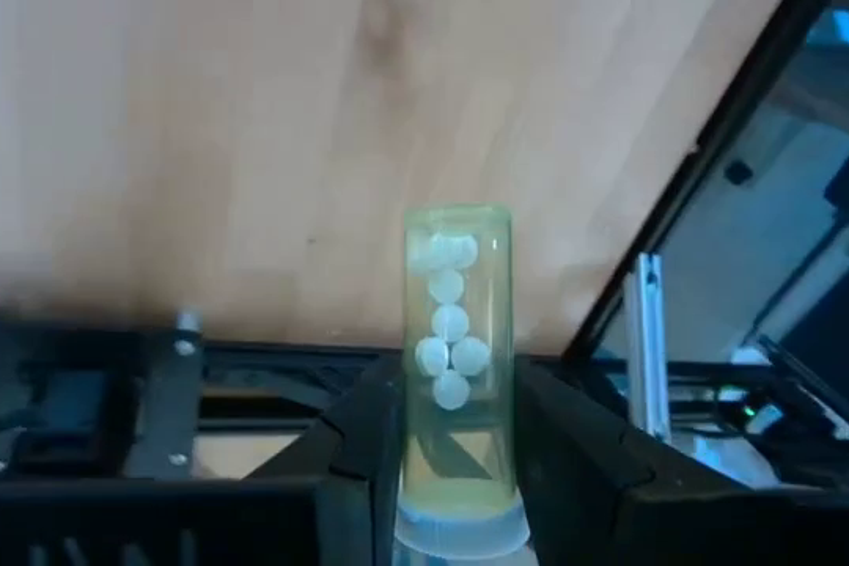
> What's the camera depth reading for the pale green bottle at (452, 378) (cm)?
From the lens, the pale green bottle at (452, 378) is about 10.1 cm away.
